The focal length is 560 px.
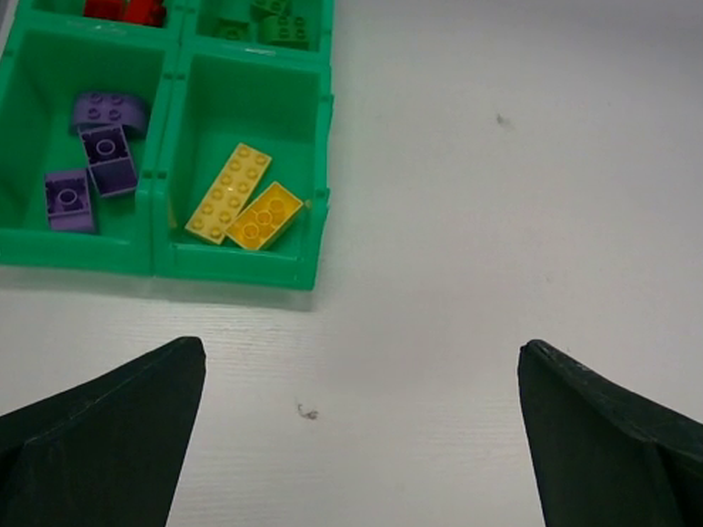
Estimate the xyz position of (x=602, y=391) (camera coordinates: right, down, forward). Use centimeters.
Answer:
(4.7, 2.4, 10.0)

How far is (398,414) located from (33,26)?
402mm

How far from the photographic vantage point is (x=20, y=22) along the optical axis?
1.406 ft

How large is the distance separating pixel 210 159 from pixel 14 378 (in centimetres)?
22.8

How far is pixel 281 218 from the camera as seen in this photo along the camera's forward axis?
1.510 feet

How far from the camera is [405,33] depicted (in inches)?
23.51

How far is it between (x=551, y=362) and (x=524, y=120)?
1.661 ft

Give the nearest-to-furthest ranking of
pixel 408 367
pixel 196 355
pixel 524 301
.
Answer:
pixel 196 355, pixel 408 367, pixel 524 301

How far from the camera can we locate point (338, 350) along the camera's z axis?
0.446 metres

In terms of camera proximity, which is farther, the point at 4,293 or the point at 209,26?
the point at 209,26

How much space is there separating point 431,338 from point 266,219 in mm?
168

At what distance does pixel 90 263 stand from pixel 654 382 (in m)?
0.478

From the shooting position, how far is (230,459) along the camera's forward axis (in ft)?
1.315

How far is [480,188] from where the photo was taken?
53.1 cm

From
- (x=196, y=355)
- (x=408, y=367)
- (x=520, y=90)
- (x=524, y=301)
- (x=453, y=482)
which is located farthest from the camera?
(x=520, y=90)

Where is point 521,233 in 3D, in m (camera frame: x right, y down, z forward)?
(0.161, -0.028, 0.518)

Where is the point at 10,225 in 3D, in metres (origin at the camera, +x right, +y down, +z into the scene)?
(-0.251, -0.028, 0.420)

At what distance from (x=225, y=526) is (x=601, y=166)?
485mm

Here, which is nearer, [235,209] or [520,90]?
[235,209]

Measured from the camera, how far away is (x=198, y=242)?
17.99 inches

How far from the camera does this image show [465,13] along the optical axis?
2.049ft

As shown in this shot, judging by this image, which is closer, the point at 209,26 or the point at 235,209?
the point at 235,209

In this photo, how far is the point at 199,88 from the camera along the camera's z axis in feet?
1.545
